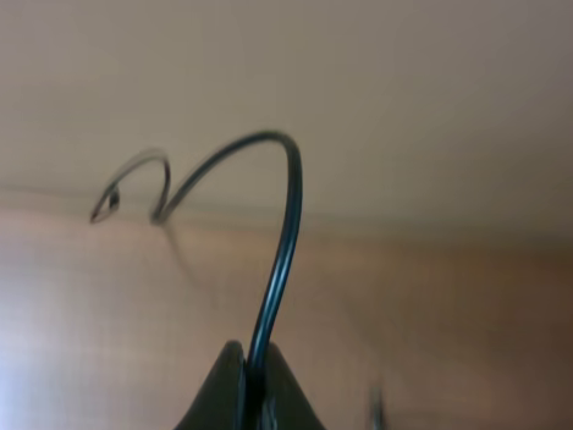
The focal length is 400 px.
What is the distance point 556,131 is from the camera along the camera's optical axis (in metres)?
0.35

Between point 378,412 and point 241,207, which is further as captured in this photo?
point 241,207

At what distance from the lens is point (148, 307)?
1.331 ft

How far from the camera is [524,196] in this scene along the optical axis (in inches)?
16.34

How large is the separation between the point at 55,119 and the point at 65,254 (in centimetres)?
16.1

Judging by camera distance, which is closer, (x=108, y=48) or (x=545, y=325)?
(x=108, y=48)

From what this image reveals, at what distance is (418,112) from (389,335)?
0.23 metres

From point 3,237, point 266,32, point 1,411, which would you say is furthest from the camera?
point 3,237

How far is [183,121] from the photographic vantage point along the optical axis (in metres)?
0.35

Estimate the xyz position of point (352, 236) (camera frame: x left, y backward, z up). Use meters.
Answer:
(-0.078, -0.486, -0.026)

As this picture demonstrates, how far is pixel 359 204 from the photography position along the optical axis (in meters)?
0.44

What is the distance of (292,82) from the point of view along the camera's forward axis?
1.025 feet

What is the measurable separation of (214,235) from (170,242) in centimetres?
5.2

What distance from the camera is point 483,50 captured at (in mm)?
288

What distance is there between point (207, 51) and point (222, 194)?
17.3 cm

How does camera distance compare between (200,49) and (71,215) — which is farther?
(71,215)

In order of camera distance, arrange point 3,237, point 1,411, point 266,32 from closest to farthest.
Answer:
point 266,32 → point 1,411 → point 3,237

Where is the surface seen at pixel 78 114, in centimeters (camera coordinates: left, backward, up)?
(18.8, -34.3, 9.1)

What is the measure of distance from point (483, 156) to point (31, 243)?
48.2cm

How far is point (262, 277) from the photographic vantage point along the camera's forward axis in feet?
1.45

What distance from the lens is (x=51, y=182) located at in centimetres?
42.4

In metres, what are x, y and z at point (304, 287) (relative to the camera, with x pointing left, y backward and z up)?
(-0.019, -0.441, -0.080)

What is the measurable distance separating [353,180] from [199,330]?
8.59 inches
